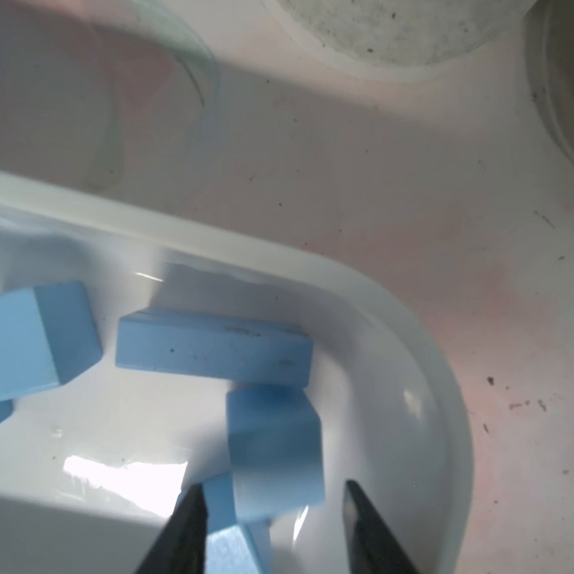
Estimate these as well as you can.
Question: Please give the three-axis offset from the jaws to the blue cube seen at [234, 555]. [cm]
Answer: 1.1 centimetres left, 2.9 centimetres down and 0.1 centimetres forward in the hand's frame.

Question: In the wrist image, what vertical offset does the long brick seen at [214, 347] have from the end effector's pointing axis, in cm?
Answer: Nudge it 3.1 centimetres up.

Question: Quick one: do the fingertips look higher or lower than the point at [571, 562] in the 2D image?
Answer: In the 2D image, the fingertips appear higher than the point at [571, 562].

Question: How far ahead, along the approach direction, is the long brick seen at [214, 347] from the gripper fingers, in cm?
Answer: It's 2.4 centimetres.

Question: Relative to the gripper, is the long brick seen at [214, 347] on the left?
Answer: yes

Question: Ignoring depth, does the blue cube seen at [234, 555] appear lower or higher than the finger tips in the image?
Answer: The blue cube seen at [234, 555] is lower in the image.

